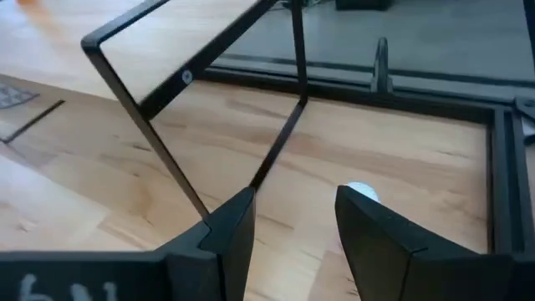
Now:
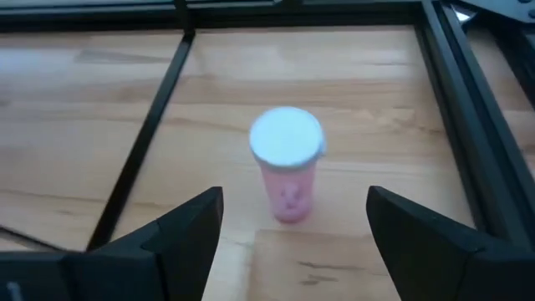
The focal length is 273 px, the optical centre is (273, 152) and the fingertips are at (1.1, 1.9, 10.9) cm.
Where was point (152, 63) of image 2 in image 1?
[274, 118]
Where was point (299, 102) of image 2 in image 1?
[375, 170]
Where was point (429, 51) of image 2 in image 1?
[490, 152]
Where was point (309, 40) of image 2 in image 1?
[393, 121]
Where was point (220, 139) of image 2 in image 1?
[312, 184]
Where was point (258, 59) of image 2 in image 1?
[350, 130]
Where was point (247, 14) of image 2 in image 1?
[348, 94]
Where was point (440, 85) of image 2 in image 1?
[492, 182]
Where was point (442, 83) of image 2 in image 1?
[493, 180]
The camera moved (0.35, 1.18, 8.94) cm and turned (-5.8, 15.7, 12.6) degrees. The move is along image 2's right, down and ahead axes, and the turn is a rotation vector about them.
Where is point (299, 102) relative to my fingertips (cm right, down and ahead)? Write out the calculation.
Same point in image 1: (375, 170)
Lens distortion: small
With the camera's turn undone = (375, 170) rotated by (5.8, -15.7, -12.6) degrees = (295, 129)
Disparity in y = 129 - 102 = 27 px
Pixels from centre = 129 - 152 = -23 px
Depth = (focal length · move down - pixels from centre · move ahead) / disparity = (273 · 1.18 - (-23) · 8.94) / 27 = (322.14 - (-205.62)) / 27 = 527.76 / 27 = 19.5 cm
Right of the camera = (x - centre x) · depth / focal length = (299 - 273) · 19.5 / 273 = 1.9 cm
Down from the camera = (y - centre y) · depth / focal length = (102 - 152) · 19.5 / 273 = -3.6 cm
From the fingertips = (right, down, depth) - fingertips = (1.9, -3.6, 19.5) - (1.1, 1.9, 10.9) = (0.8, -5.5, 8.6) cm
Between the fingers? no
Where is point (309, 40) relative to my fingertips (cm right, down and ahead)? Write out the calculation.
Same point in image 1: (393, 121)
Lens distortion: small
With the camera's turn undone = (393, 121) rotated by (5.8, -15.7, -12.6) degrees = (302, 80)
Disparity in y = 80 - 40 = 40 px
Pixels from centre = 80 - 152 = -72 px
Depth = (focal length · move down - pixels from centre · move ahead) / disparity = (273 · 1.18 - (-72) · 8.94) / 40 = (322.14 - (-643.68)) / 40 = 965.82 / 40 = 24.1 cm
Right of the camera = (x - centre x) · depth / focal length = (309 - 273) · 24.1 / 273 = 3.2 cm
Down from the camera = (y - centre y) · depth / focal length = (40 - 152) · 24.1 / 273 = -9.9 cm
From the fingertips = (right, down, depth) - fingertips = (3.2, -9.9, 24.1) - (1.1, 1.9, 10.9) = (2.1, -11.8, 13.2) cm
Between the fingers? no
